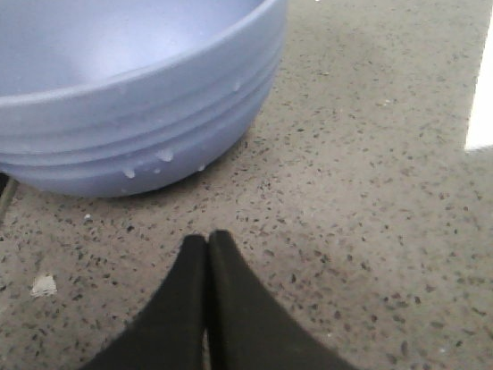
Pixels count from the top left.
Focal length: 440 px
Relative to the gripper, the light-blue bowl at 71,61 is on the left.
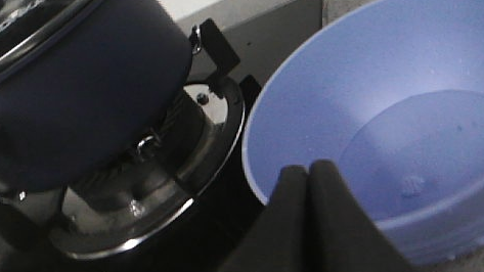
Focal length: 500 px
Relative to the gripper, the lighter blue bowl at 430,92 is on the right.
